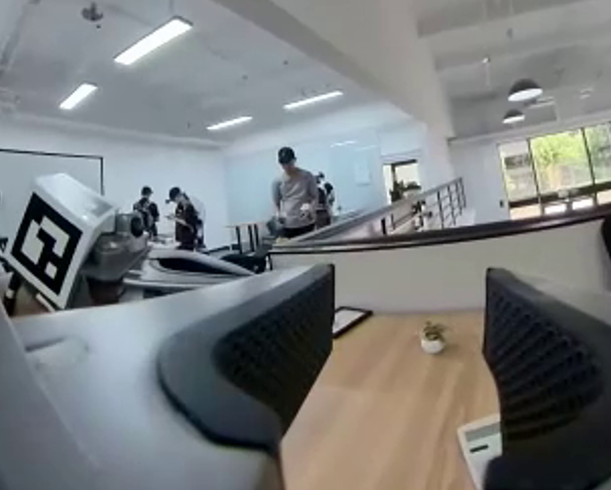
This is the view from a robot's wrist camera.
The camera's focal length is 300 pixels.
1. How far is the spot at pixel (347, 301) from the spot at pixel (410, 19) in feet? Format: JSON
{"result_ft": 13.5}
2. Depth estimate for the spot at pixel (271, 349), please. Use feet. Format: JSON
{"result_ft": 0.3}
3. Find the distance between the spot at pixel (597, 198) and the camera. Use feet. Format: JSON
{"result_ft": 13.3}
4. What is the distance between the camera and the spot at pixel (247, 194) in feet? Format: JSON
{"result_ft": 22.4}
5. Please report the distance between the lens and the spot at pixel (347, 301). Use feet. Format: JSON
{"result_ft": 4.2}
